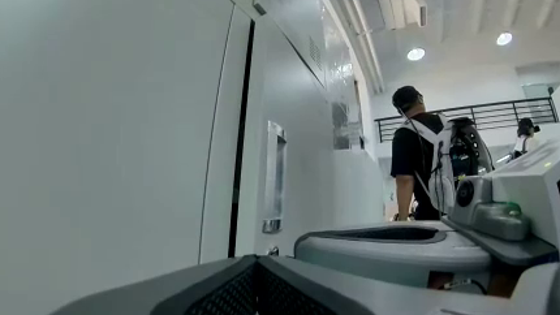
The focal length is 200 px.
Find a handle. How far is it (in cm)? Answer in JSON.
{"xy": [276, 138], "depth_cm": 24.1}
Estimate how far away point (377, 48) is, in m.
4.22
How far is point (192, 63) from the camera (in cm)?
15.2
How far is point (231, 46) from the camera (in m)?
0.19
